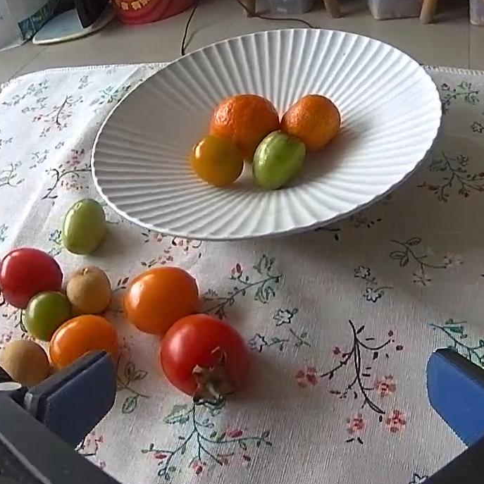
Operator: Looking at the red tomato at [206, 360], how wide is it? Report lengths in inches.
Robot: The physical width of the red tomato at [206, 360] comes out to 1.5 inches.
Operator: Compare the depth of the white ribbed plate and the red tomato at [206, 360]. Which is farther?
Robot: Between the white ribbed plate and the red tomato at [206, 360], the more distant from the lens is the white ribbed plate.
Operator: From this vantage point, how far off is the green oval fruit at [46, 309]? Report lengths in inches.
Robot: From the look of it, the green oval fruit at [46, 309] is 10.0 inches from the camera.
